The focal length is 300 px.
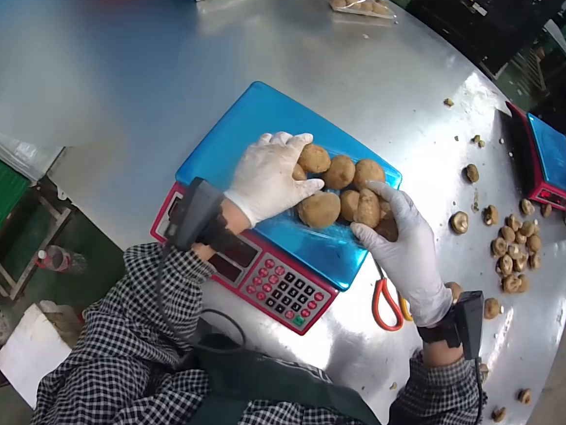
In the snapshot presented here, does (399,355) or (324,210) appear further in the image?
(399,355)

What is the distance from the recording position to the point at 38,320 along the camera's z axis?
19.06 inches

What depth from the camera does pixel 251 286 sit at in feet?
1.447

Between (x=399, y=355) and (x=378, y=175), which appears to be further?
(x=399, y=355)

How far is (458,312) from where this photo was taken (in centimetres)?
26.0

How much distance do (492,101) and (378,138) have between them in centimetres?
53.2

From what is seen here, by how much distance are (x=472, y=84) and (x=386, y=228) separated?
769 mm

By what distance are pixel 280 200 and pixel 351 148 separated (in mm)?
186

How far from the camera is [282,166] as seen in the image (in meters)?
0.341

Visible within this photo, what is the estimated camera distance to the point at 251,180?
1.065 feet

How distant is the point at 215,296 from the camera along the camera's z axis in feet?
1.552

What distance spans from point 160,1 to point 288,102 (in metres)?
0.520

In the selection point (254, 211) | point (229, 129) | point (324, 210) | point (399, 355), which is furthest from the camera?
point (399, 355)

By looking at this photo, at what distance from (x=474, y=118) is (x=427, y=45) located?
265 millimetres

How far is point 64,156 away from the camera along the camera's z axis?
482mm

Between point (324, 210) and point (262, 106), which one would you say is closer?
point (324, 210)

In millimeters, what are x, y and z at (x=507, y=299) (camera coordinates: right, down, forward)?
(579, 204, 575)

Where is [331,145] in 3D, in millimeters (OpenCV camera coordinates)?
(76, -103, 450)

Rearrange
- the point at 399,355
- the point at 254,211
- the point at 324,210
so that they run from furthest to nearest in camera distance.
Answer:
the point at 399,355, the point at 324,210, the point at 254,211

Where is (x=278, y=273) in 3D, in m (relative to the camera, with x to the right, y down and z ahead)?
(-0.005, 0.089, 0.436)

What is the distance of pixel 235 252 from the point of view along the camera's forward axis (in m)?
0.435

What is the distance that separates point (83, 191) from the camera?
530 millimetres

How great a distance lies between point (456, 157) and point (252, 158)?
1.818ft
